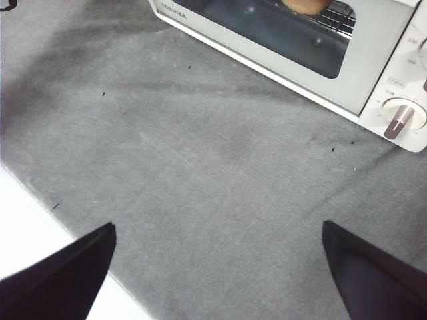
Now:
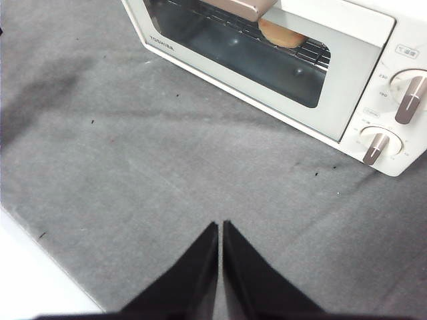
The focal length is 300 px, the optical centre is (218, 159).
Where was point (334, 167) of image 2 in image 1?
[352, 143]
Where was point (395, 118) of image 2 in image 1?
[424, 87]
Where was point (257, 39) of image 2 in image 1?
[275, 4]
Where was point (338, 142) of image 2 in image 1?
[358, 115]
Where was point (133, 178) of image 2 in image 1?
[145, 151]
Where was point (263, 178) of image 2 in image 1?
[277, 153]
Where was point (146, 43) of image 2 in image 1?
[158, 11]
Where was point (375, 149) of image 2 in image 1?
[399, 122]
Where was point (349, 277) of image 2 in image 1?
hidden
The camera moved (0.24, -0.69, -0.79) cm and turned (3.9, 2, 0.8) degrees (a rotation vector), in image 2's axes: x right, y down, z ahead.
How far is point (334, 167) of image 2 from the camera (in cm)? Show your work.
Same point in image 1: (352, 143)
Lens distortion: small
Without the rotation = (352, 143) rotated by (-3.9, -2, -0.8) degrees = (339, 162)
Disparity in x = 339 - 334 = 5 px, too small to triangulate
Estimated depth ~ 35.3 cm
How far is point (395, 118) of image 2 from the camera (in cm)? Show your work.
Same point in image 1: (424, 87)
Lens distortion: small
Without the rotation = (424, 87) rotated by (-3.9, -2, -0.8) degrees = (405, 107)
Disparity in y = 107 - 118 = -11 px
Pixels from centre = 107 - 159 = -52 px
Depth = (focal length * move down - pixels from centre * move ahead) / disparity = (300 * (-0.69) - (-52) * (-0.79)) / (-11) = (-207 - 41.08) / (-11) = -248.08 / (-11) = 22.6 cm
